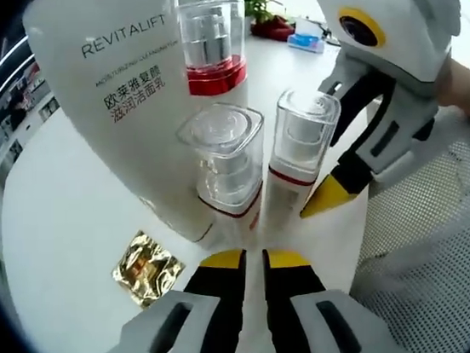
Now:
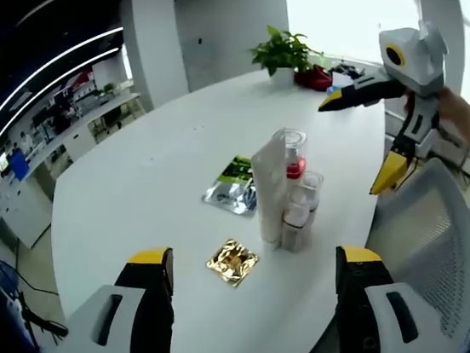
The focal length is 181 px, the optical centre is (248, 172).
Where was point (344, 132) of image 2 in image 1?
[311, 76]
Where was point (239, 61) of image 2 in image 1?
hidden
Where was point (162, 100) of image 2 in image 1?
hidden
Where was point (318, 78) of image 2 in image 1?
[279, 27]
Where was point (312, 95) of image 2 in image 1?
[270, 44]
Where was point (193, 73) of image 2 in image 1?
hidden
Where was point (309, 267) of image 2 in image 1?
hidden
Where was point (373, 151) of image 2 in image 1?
hidden
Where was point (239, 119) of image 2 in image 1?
hidden
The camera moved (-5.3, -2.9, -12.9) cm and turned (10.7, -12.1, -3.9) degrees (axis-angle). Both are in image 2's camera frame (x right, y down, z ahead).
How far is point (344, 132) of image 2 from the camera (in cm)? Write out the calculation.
In image 1: (311, 76)
Lens distortion: too large to triangulate
Depth: about 52.3 cm
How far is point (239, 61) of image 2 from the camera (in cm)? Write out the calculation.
In image 1: hidden, so can't triangulate
Depth: about 242.3 cm
